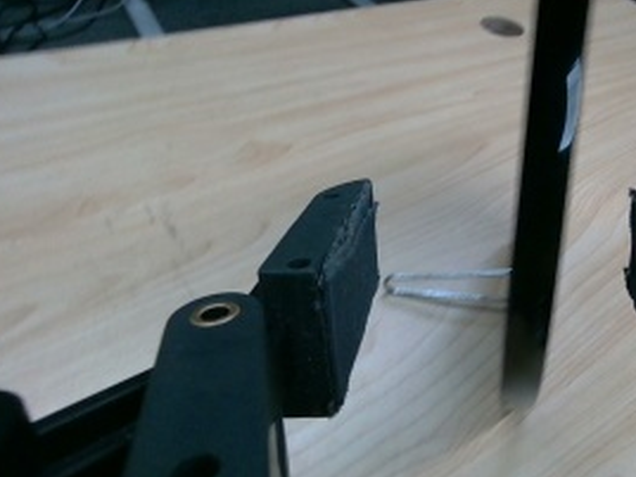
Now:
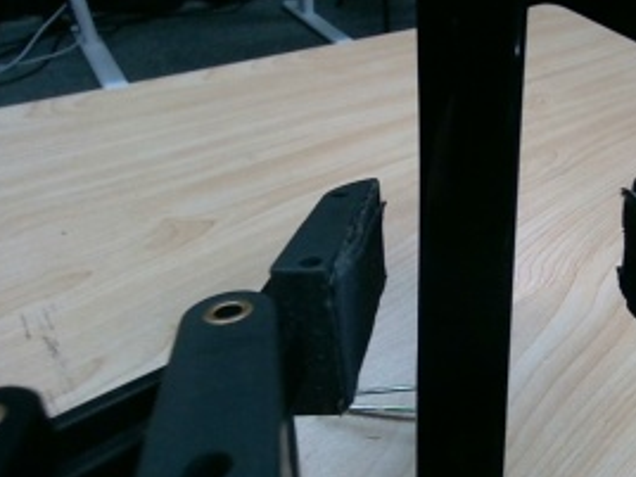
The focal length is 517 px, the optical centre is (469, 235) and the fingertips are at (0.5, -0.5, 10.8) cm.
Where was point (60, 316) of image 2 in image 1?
[175, 208]
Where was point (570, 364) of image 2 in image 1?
[590, 276]
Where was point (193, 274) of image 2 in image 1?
[276, 185]
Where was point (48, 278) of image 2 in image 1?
[163, 179]
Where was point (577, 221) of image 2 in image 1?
[601, 168]
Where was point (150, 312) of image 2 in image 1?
[245, 210]
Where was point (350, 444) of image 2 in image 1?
[407, 320]
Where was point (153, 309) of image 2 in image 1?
[247, 208]
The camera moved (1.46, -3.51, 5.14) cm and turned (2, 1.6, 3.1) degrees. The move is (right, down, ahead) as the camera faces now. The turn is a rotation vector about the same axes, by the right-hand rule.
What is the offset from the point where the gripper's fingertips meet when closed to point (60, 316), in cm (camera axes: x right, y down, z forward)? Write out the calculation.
Match in image 1: (175, 208)
Lens distortion: small
Corrected for the turn = (175, 208) rotated by (-2, -1.6, -3.1) degrees = (155, 242)
Parallax in x = 155 - 60 = 95 px
Pixels from centre = 155 - 469 = -314 px
Depth = (focal length * move right - pixels from centre * move ahead) / parallax = (517 * 1.46 - (-314) * 5.14) / 95 = (754.82 - (-1613.96)) / 95 = 2368.78 / 95 = 24.9 cm
Right of the camera: about -20.0 cm
Down from the camera: about 3.9 cm
From the fingertips = (right, down, depth) - fingertips = (-20.0, 3.9, 24.9) - (0.5, -0.5, 10.8) = (-20.5, 4.4, 14.1) cm
Between the fingers? no
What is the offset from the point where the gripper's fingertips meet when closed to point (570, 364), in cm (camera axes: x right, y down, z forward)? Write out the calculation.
Match in image 1: (590, 276)
Lens distortion: small
Corrected for the turn = (590, 276) rotated by (-2, -1.6, -3.1) degrees = (578, 288)
Parallax in y = 288 - 364 = -76 px
Pixels from centre = 288 - 235 = 53 px
Depth = (focal length * move down - pixels from centre * move ahead) / parallax = (517 * (-3.51) - 53 * 5.14) / (-76) = (-1814.67 - 272.42) / (-76) = -2087.09 / (-76) = 27.5 cm
Right of the camera = (x - centre x) * depth / focal length = (570 - 469) * 27.5 / 517 = 5.4 cm
Down from the camera = (y - centre y) * depth / focal length = (364 - 235) * 27.5 / 517 = 6.9 cm
From the fingertips = (right, down, depth) - fingertips = (5.4, 6.9, 27.5) - (0.5, -0.5, 10.8) = (4.9, 7.4, 16.7) cm
Between the fingers? no
